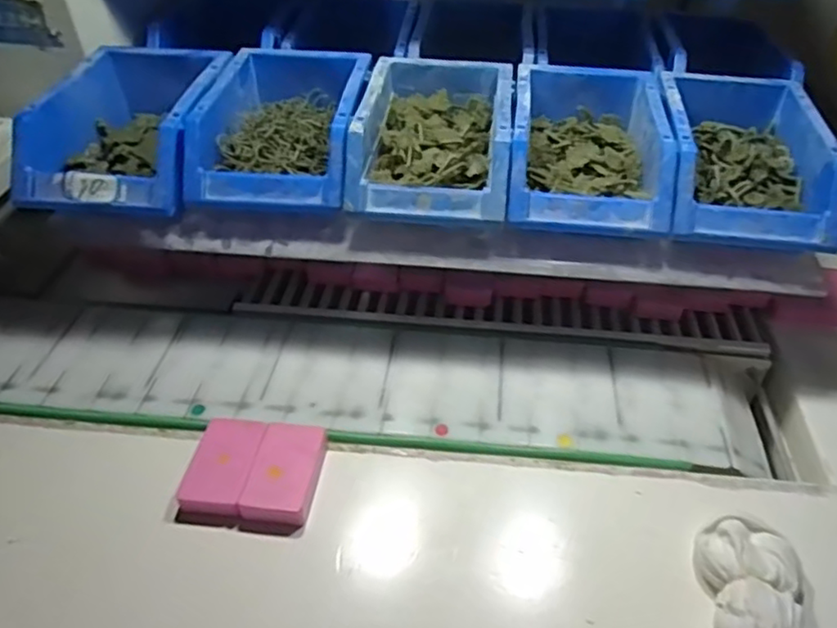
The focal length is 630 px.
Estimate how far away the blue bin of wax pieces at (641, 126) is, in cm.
52.7
